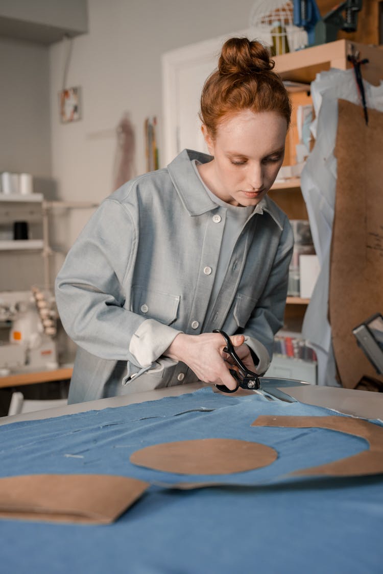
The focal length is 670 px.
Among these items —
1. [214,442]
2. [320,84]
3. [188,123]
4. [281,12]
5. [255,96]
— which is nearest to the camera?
[214,442]

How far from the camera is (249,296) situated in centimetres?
146

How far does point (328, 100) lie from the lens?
6.82ft

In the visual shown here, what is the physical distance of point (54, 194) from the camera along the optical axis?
4.70 m

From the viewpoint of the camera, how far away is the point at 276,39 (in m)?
2.46

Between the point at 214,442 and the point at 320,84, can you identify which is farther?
the point at 320,84

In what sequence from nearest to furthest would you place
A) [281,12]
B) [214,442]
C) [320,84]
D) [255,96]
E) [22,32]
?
[214,442] < [255,96] < [320,84] < [281,12] < [22,32]

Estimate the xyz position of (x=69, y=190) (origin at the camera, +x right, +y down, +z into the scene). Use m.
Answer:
(-0.83, -0.66, 4.58)

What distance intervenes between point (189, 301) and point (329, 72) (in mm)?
1122

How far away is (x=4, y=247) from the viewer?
4.05m

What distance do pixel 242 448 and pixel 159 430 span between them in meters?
0.16

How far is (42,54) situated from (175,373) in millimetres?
3857

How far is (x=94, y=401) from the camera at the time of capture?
1.14m

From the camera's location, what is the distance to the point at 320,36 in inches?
89.7

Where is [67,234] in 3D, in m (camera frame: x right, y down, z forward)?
(-0.85, -0.36, 4.59)

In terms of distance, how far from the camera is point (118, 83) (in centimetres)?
409

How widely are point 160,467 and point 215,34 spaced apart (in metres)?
3.03

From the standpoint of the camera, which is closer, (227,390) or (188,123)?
(227,390)

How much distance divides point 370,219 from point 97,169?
99.4 inches

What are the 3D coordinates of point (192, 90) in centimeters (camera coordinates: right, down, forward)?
(0, -105, 356)

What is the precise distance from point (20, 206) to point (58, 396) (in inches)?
57.6

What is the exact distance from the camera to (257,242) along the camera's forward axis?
1456 millimetres
